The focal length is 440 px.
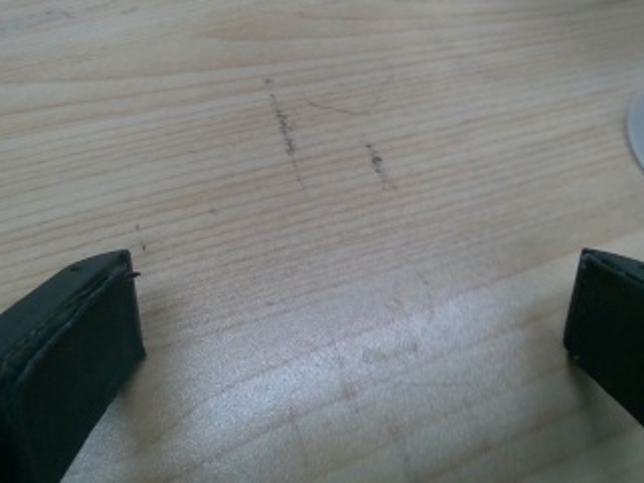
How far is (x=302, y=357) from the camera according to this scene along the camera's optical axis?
0.09 m

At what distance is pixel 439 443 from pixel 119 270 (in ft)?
0.23

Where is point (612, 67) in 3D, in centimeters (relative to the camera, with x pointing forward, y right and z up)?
(13.6, 8.9, 5.3)

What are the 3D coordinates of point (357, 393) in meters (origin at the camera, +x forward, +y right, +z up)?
(0.091, 0.007, -0.031)

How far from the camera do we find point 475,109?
12.6 centimetres

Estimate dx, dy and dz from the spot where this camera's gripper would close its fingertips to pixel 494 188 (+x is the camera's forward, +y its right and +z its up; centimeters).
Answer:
(0.1, 3.9, 2.1)

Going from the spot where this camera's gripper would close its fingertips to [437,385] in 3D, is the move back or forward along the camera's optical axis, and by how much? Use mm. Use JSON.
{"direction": "back", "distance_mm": 22}

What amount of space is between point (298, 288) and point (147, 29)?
10.1 centimetres

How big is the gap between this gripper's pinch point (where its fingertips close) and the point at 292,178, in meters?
0.03

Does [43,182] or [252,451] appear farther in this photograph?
[43,182]

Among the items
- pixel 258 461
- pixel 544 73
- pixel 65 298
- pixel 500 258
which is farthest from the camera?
pixel 544 73

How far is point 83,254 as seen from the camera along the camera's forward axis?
103mm

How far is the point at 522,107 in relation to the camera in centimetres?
12.7

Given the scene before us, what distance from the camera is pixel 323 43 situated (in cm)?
13.7

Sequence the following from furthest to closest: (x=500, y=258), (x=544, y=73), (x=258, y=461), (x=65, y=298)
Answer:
(x=544, y=73) > (x=500, y=258) > (x=258, y=461) > (x=65, y=298)

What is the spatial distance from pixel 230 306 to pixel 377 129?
0.207ft

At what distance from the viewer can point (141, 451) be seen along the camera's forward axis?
8.4 centimetres

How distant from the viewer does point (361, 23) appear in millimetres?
141

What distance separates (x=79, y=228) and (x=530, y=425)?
0.11m

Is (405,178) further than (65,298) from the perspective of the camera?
Yes

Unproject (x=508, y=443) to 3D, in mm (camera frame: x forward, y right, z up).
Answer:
(87, 37, -40)

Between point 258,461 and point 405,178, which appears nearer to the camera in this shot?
point 258,461

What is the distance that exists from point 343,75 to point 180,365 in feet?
0.30

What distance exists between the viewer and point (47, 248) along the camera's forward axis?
103mm

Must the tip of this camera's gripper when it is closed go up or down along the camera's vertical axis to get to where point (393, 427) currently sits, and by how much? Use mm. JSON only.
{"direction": "down", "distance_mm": 30}

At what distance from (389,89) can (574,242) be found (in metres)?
0.07

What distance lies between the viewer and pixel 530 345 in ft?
0.32
